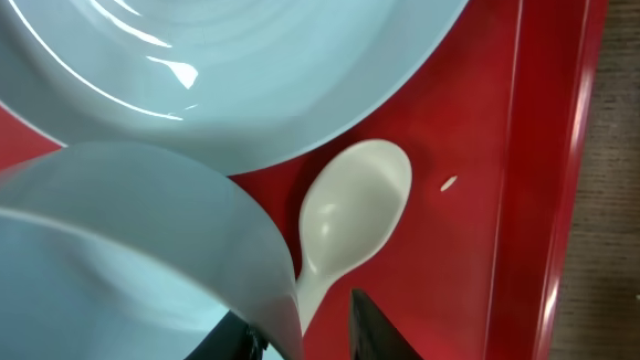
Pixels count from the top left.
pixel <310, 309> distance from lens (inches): 5.4
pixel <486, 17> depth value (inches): 4.4
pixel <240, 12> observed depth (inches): 4.6
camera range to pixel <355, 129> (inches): 5.0
